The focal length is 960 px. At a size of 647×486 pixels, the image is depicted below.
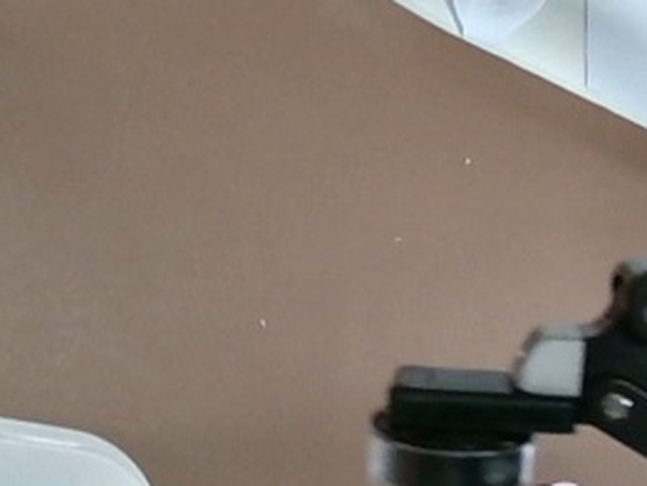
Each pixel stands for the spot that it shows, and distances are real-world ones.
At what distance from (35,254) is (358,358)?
0.897ft

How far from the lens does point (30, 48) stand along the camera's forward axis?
59.7 centimetres

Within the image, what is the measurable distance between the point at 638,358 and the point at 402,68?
0.664 meters

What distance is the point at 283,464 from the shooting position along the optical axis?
2.285 ft

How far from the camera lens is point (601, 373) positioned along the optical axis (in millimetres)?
179

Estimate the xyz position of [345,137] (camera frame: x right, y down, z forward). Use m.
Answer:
(0.020, -0.082, 0.770)

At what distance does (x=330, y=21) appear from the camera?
2.516 ft

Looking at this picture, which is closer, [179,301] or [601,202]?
[179,301]

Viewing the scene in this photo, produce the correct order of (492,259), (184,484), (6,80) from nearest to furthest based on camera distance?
(6,80) < (184,484) < (492,259)

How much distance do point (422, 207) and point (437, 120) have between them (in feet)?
0.267

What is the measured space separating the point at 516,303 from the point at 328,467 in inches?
11.06

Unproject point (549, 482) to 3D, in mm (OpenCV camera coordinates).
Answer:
(224, 237, 921)

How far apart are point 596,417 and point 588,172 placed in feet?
2.871

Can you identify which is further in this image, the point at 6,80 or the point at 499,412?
the point at 6,80

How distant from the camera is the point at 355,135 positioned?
0.777 m

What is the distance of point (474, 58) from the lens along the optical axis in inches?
35.07

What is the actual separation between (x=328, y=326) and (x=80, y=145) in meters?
0.233

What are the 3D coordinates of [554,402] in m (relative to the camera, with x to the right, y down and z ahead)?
(0.044, 0.030, 0.177)

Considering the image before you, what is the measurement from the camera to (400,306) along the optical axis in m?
0.797

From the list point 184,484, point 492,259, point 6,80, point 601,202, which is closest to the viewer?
point 6,80

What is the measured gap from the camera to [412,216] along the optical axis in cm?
81.7

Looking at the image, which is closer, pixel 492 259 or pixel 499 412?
pixel 499 412

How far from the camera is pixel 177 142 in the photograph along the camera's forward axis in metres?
0.660
